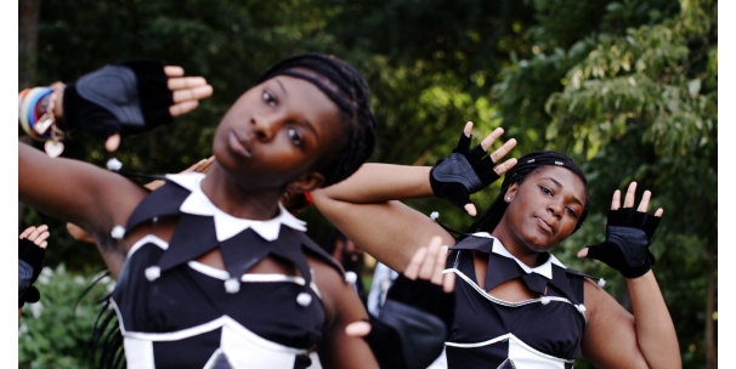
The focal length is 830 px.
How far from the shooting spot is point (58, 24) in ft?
39.6

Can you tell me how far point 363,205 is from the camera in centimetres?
326

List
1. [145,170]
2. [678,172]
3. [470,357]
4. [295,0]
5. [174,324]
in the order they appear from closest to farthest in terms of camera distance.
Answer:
1. [174,324]
2. [470,357]
3. [678,172]
4. [145,170]
5. [295,0]

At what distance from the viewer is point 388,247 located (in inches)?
128

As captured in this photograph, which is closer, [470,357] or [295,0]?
[470,357]

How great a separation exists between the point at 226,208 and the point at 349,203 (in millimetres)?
994

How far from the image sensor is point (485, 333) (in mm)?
3043

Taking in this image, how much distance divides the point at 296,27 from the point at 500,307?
39.8 ft

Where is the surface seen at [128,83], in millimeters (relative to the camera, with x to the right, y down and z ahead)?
(-648, -274, 2232)

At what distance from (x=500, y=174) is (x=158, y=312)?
139 centimetres

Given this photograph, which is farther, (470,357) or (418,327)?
(470,357)

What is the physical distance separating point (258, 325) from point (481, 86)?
42.3 ft

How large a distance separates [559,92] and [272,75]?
4.86 meters

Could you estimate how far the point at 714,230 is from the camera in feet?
20.9

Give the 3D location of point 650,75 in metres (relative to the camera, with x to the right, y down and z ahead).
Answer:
(2.09, -0.80, 6.11)

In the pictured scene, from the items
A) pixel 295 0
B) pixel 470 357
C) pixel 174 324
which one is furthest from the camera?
pixel 295 0

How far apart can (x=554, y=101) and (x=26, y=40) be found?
281 inches

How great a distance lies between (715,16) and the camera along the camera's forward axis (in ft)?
19.9

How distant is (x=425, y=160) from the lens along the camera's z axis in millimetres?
18047

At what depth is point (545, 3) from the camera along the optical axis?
8039mm

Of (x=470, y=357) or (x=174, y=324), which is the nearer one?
(x=174, y=324)

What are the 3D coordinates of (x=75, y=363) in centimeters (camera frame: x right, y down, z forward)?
(-214, 131, 607)

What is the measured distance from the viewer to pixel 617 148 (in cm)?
665
